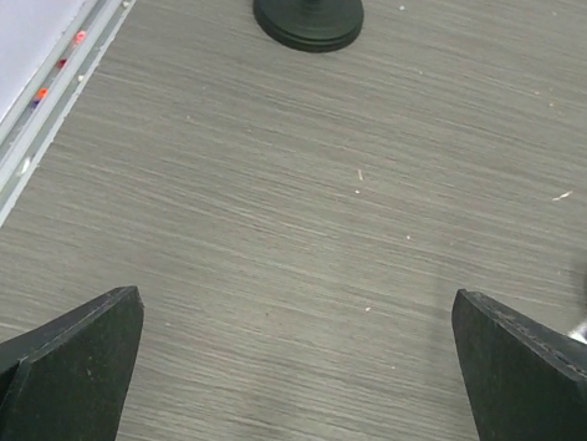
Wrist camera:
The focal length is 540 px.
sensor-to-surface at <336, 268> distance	16 in.
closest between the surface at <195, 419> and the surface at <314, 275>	The surface at <195, 419>.
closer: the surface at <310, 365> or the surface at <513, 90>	The surface at <310, 365>.
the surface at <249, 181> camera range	17 in.
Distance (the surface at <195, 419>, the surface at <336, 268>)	6 in.
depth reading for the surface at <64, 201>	16 in.
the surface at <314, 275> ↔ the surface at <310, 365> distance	3 in.
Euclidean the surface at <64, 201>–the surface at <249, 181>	6 in.
